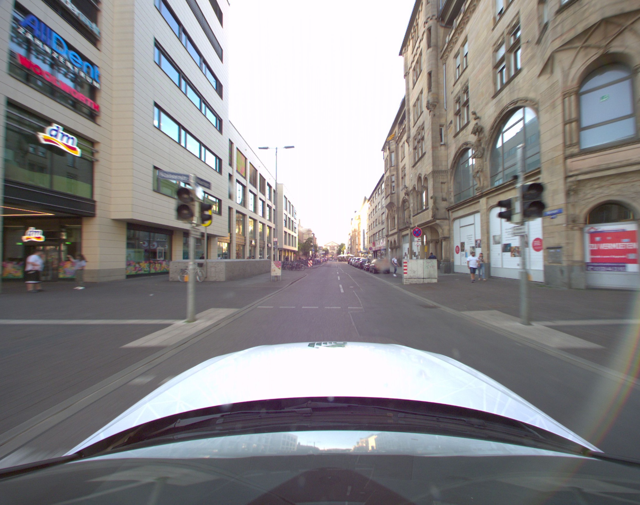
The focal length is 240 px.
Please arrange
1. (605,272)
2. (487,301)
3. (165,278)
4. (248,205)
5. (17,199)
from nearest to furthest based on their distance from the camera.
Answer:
(487,301)
(605,272)
(17,199)
(165,278)
(248,205)

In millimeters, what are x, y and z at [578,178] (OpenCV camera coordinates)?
(9423, -2654, 8878)

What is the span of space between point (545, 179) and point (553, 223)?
1926mm

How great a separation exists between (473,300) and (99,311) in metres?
12.3

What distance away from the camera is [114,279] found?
14.6 metres

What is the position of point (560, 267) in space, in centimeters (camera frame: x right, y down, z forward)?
(945, 65, 957)

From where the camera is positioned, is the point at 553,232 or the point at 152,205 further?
the point at 152,205

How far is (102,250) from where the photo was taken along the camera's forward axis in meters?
13.9

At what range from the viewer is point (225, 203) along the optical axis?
87.0ft

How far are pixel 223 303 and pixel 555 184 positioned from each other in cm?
1376

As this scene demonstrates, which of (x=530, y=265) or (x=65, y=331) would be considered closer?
(x=65, y=331)

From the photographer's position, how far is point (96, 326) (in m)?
5.76

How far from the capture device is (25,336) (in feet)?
16.7

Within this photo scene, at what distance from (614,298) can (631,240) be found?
9.14ft

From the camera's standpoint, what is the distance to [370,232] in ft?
203

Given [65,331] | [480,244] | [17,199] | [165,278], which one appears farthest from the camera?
[165,278]

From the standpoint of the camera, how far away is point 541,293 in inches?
360

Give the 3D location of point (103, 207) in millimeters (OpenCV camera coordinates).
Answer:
(-12902, -2511, 13961)

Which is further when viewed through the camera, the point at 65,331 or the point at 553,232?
the point at 553,232

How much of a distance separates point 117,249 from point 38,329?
448 inches

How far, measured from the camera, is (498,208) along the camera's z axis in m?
5.80

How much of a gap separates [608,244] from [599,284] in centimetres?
153

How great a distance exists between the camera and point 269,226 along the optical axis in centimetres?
4962
